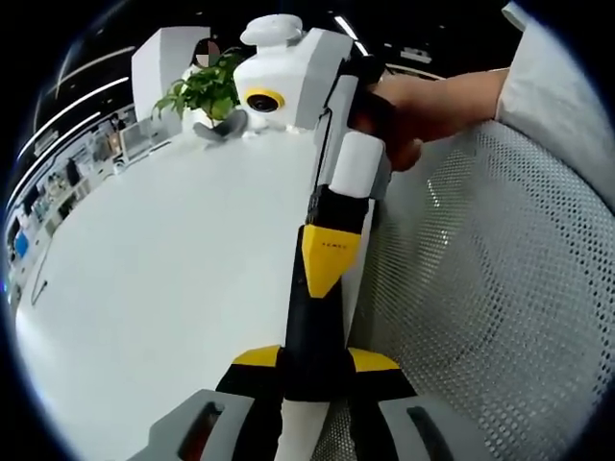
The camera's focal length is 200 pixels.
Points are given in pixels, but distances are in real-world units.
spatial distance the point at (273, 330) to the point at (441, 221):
6.0 in
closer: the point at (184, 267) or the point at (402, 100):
the point at (402, 100)
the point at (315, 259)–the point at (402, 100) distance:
4.4 in
